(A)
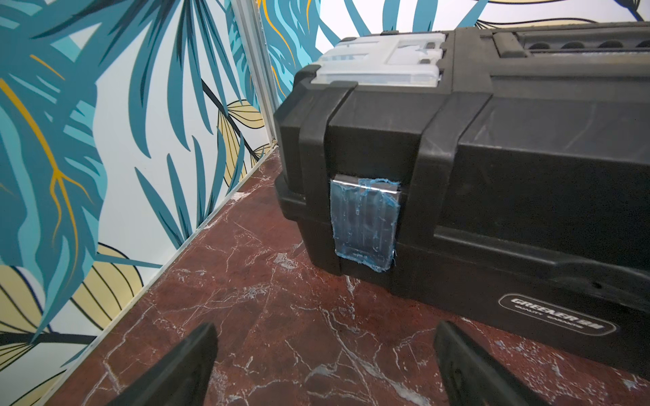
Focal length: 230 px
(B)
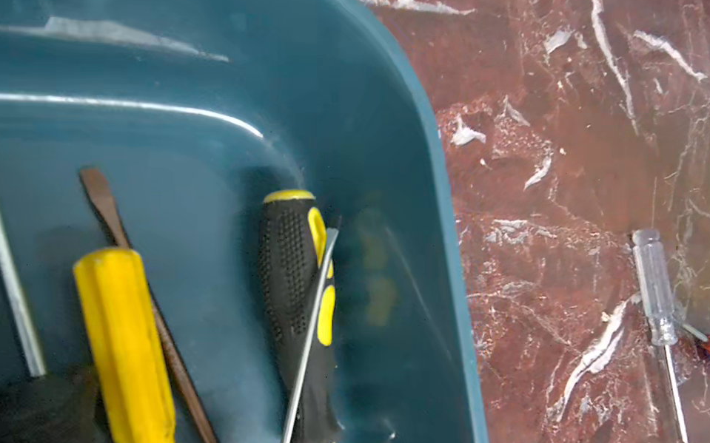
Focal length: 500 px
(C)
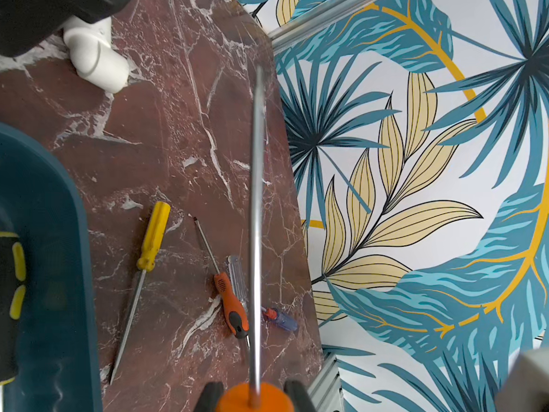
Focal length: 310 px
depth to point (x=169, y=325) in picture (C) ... 31.0 centimetres.
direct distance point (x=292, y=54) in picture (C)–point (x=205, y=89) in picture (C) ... 42.7 centimetres.
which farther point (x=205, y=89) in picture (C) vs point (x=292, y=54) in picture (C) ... Point (x=292, y=54) in picture (C).
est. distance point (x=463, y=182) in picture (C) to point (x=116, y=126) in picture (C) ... 61.6 centimetres.
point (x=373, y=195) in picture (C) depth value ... 70.6 centimetres.
